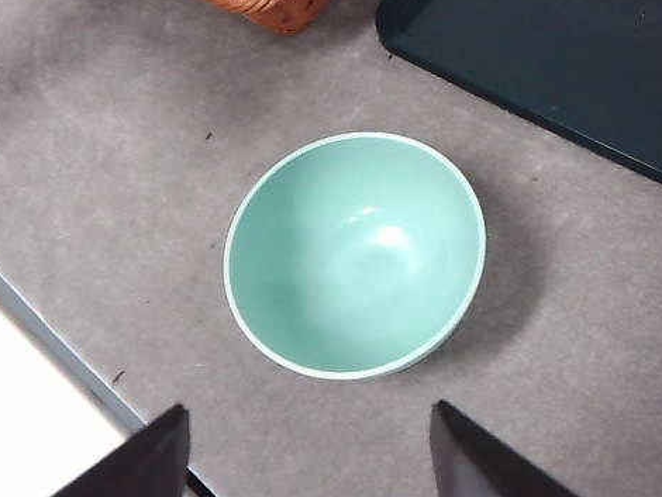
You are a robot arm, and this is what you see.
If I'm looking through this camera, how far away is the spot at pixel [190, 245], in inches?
14.7 in, roughly.
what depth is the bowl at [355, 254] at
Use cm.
The depth is 33.8 cm.
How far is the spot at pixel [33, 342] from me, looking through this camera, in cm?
Looks like 37.8 cm.
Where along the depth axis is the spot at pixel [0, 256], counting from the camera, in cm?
It's roughly 40.9 cm from the lens.
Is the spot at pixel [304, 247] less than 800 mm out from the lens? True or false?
true
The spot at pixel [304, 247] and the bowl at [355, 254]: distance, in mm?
27 mm
